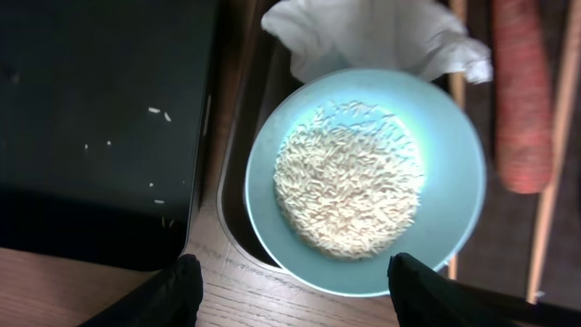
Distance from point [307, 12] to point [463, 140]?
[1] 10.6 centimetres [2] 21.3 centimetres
[1]
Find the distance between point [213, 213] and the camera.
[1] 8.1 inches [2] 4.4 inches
[1]
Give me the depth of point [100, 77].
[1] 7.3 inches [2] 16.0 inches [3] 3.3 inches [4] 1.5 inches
[1]
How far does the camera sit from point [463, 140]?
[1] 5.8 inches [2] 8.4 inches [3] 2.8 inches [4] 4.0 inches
[1]
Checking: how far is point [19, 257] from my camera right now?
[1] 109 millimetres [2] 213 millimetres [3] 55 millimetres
[2]
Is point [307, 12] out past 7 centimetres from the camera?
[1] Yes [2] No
[1]
